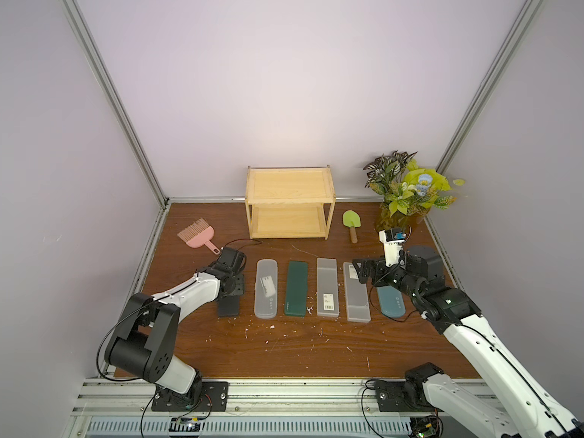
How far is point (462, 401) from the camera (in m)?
0.550
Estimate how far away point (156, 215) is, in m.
1.243
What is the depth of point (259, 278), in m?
0.971
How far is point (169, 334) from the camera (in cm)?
46.1
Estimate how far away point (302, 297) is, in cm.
91.6
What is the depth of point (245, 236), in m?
1.081
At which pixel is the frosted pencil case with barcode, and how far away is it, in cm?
(327, 268), 98.8 cm
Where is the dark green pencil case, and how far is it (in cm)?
(296, 301), 90.4 cm
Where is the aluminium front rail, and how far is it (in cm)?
(307, 398), 76.2 cm
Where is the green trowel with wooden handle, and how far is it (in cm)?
(351, 219), 115.7 cm
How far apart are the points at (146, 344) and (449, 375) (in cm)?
65.8
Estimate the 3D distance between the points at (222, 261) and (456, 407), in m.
0.612
